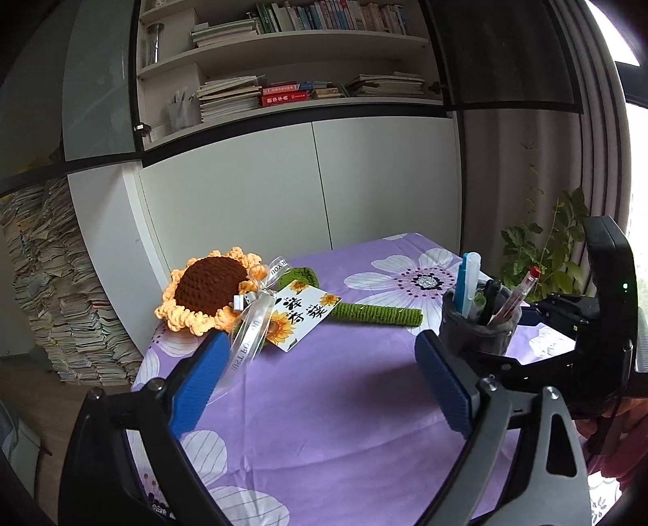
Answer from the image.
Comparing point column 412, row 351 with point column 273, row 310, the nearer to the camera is point column 412, row 351.
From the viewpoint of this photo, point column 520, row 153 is 0.540 metres away.
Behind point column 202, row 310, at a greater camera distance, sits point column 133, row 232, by 0.201 metres.
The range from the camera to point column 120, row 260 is 0.544 metres.
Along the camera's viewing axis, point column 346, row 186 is 0.709 metres out.
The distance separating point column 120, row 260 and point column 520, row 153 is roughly 1.254 metres.
